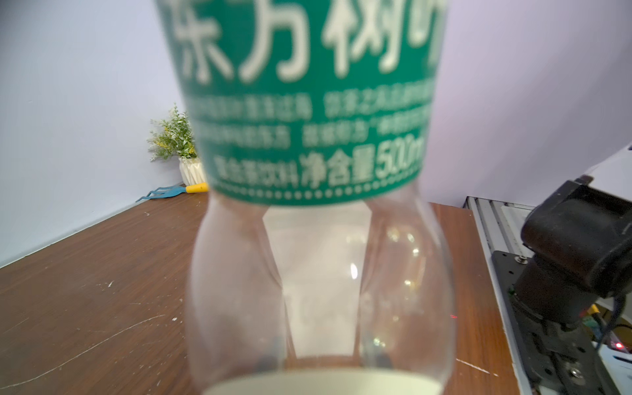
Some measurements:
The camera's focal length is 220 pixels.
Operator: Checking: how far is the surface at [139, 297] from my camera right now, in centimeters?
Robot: Close to 30.0cm.
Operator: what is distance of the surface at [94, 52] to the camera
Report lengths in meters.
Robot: Approximately 0.440m.
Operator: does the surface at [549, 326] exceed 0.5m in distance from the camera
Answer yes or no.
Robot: no
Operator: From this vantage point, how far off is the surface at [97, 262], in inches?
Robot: Depth: 13.9in.
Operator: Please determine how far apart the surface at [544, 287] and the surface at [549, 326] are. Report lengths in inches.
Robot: They're about 1.6in apart.
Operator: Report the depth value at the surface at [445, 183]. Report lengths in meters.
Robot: I'd estimate 0.528m.
